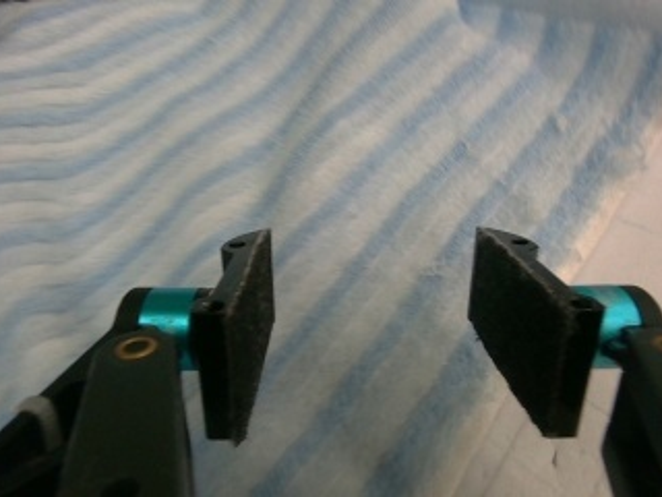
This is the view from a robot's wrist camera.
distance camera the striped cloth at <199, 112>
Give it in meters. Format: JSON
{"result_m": 0.157}
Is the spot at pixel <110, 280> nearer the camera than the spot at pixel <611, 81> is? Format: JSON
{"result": true}
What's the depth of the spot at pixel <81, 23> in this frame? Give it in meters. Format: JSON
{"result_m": 0.180}
